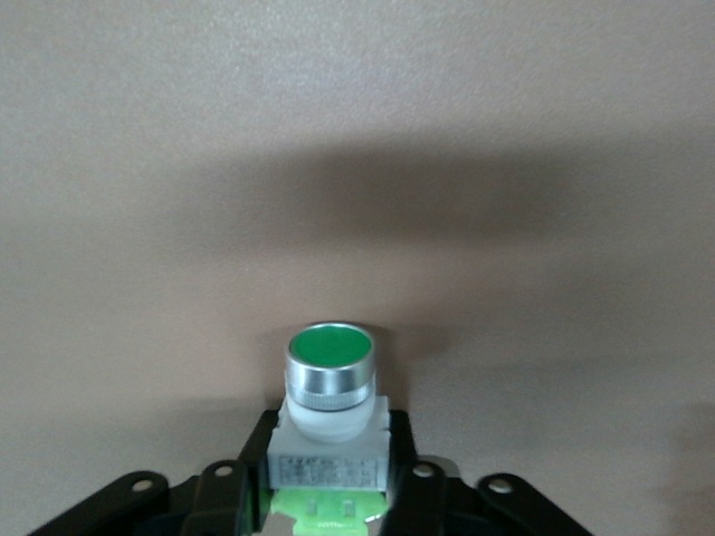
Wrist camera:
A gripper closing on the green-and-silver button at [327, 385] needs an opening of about 2.6 centimeters.
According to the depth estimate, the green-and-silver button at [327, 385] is 12.0 centimeters from the camera.
